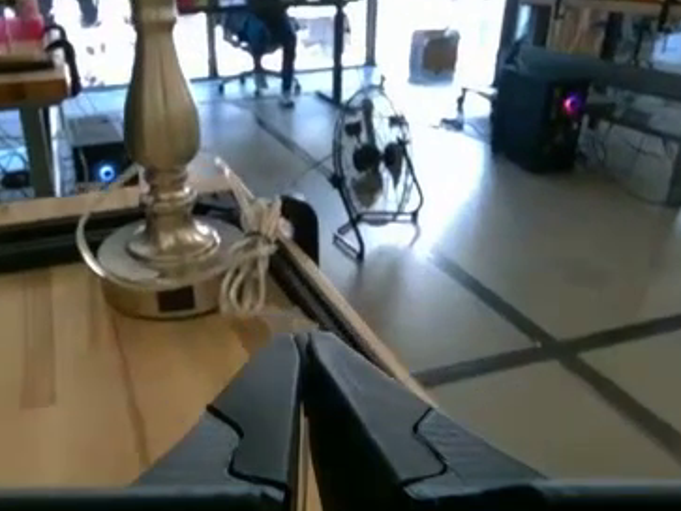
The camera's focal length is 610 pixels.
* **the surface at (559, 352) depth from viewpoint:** 1925 millimeters
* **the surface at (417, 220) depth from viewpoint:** 2761 millimeters
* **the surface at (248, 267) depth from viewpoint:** 463 millimeters
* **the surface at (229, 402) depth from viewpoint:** 76 millimeters
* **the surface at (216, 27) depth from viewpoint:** 4608 millimeters
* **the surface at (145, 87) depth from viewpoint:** 430 millimeters
